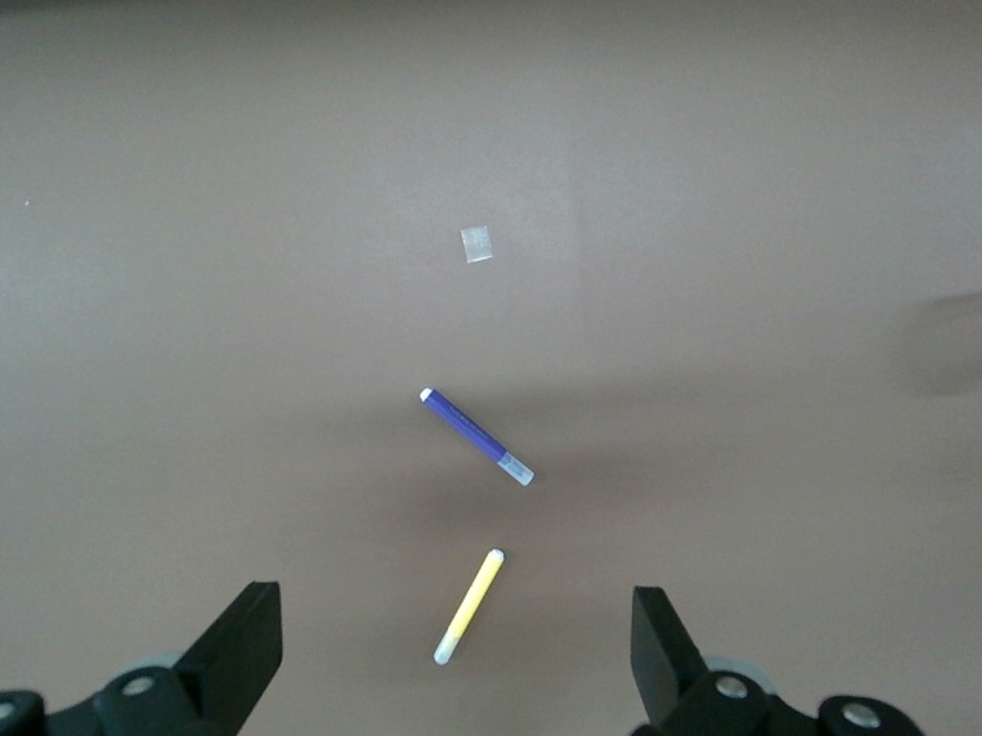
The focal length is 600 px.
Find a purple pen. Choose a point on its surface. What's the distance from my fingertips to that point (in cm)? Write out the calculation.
Where the fingertips would meet: pixel (458, 599), depth ≈ 16.4 cm
Purple pen: pixel (431, 397), depth ≈ 56.1 cm
Forward = object depth − fingertip depth = 56.1 − 16.4 = 39.7 cm
Right of the fingertips ≈ -5.0 cm
Down from the fingertips ≈ -4.0 cm
Distance = √(forward² + right² + down²) = √(39.7² + (-5.0)² + (-4.0)²) = 40.2 cm
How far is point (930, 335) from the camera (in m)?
0.541
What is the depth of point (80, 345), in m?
0.573
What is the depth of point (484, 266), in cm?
54.7
